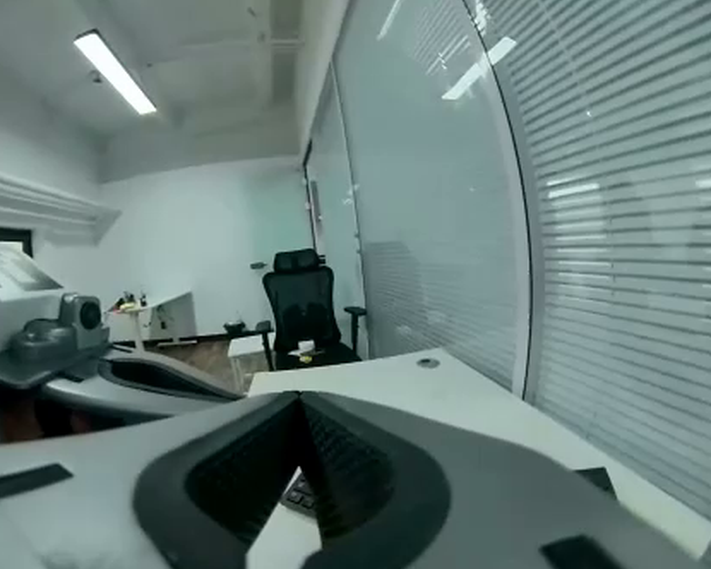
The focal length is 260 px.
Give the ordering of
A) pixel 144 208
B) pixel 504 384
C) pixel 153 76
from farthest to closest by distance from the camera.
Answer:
pixel 144 208 > pixel 153 76 > pixel 504 384

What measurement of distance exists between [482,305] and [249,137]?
3.406 metres

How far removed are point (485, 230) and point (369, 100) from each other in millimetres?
845

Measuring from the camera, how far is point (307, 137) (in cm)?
243.3

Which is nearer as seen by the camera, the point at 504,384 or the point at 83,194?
the point at 504,384

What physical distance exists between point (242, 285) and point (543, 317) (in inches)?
122.30

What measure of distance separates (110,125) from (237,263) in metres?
2.578

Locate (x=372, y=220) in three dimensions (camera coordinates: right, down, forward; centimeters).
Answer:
(8.8, -31.0, 124.3)

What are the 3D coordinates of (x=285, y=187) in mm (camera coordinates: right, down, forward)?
(-875, -1238, 3069)

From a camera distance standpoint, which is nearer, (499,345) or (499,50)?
(499,50)

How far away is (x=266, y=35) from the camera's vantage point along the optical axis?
1677mm

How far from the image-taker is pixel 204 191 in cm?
275.3

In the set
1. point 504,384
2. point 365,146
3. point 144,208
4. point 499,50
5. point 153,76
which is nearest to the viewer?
point 499,50

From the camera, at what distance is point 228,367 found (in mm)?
2318

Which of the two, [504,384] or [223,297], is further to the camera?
[223,297]

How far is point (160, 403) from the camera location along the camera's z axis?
0.091m

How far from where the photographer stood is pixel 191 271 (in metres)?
2.791

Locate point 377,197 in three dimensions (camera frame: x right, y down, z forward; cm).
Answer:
(10.8, -39.0, 114.7)

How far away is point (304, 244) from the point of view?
10.544ft

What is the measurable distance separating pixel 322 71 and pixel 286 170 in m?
1.743

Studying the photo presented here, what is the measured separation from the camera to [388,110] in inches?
34.59

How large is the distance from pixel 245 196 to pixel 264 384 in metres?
2.898

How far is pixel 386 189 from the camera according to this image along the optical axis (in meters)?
1.045
